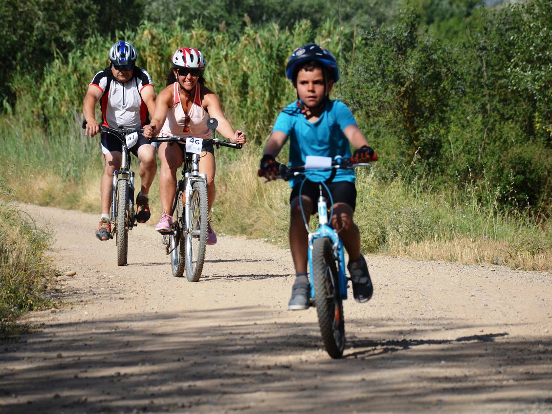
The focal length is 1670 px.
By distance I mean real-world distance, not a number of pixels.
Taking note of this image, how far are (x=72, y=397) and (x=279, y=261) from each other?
10.1m

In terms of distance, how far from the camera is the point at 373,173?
80.1 ft

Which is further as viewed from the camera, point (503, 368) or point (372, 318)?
point (372, 318)

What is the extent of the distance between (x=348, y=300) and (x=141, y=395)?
5155 mm

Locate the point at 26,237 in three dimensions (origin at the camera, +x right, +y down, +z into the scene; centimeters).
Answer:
(-229, 28, 1532)

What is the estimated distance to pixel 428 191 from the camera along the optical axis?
24197 mm

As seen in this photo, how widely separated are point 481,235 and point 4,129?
20.3 metres

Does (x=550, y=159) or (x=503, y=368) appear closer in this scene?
(x=503, y=368)

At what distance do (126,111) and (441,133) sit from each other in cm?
1216

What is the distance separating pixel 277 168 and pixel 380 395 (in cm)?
165

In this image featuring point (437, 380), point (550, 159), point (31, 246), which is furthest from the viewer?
point (550, 159)

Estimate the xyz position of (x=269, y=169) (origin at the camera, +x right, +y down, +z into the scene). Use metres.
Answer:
(-0.03, -0.20, 9.05)

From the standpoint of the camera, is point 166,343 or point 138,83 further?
point 138,83

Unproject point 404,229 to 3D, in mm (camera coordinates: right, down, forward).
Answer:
(1534, 274, 19898)

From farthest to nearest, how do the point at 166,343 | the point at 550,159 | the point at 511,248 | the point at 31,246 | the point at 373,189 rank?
the point at 550,159, the point at 373,189, the point at 511,248, the point at 31,246, the point at 166,343

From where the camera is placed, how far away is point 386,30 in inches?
1131

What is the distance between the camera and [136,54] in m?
16.4

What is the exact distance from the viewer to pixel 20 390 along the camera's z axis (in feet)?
27.2

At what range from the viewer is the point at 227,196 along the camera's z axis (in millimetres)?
25216

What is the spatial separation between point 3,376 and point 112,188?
845 cm

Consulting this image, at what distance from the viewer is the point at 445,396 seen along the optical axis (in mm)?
7903

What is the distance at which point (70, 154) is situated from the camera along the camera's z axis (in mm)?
33387

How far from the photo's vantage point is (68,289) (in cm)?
1427
